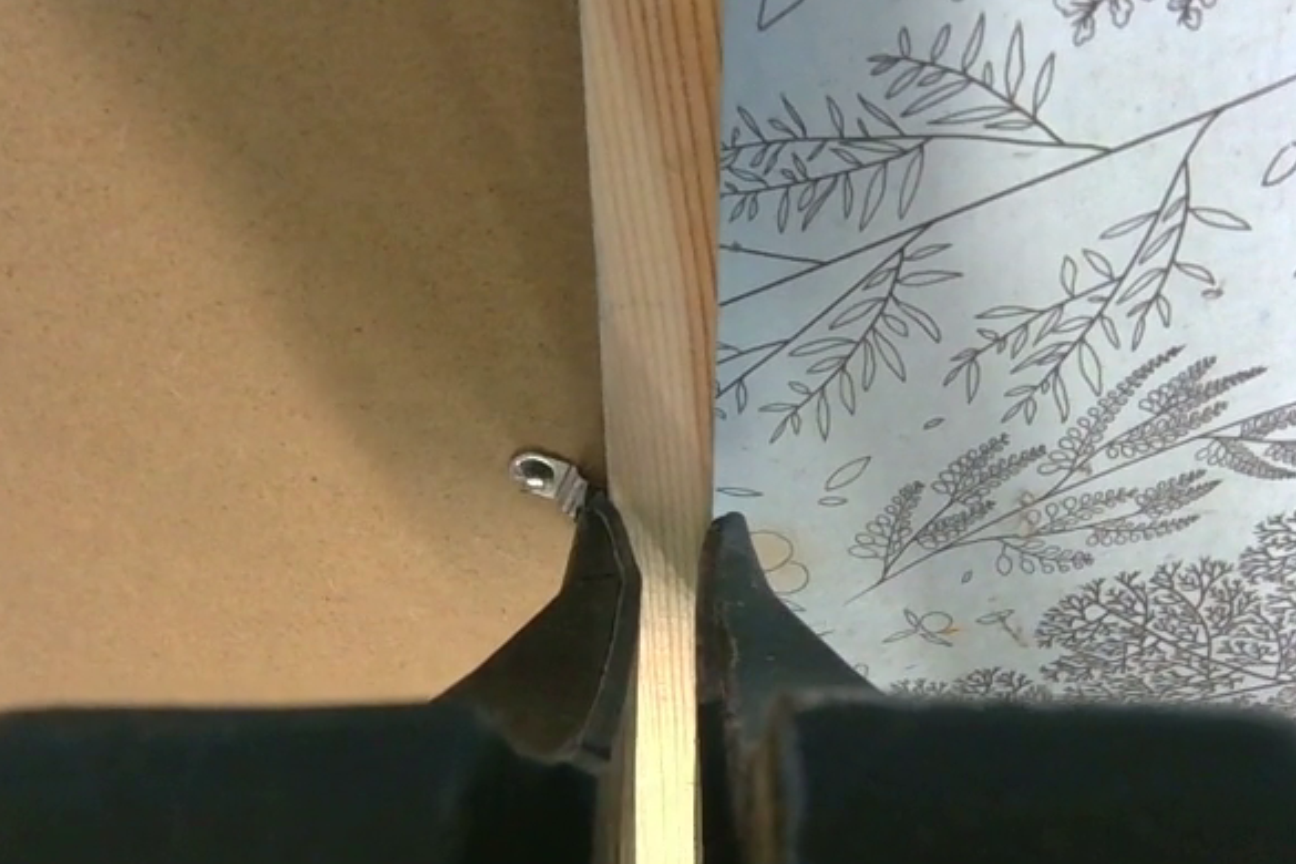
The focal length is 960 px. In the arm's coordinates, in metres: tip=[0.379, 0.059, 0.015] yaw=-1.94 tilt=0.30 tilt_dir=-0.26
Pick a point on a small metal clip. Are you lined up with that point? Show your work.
Small metal clip: at (546, 477)
Going straight down, the gripper lands at: (673, 484)
Gap right in the image ≈ -0.021 m
Gap up in the image ≈ 0.002 m
Image right, in the arm's axes = (cos(yaw), sin(yaw)) = (cos(-1.94), sin(-1.94)) = (-0.361, -0.933)
Image up, in the arm's axes = (-sin(yaw), cos(yaw)) = (0.933, -0.361)
Move = gap right × image right + gap up × image up = -0.021 × (-0.361, -0.933) + 0.002 × (0.933, -0.361) = (0.009, 0.019) m
Goal = tip + move = (0.379, 0.059) + (0.009, 0.019) = (0.388, 0.078) m
Length of the move = √(0.009² + 0.019²) = 0.021 m
Lined up (within 0.02 m)? 0.021 ≥ 0.02, so no
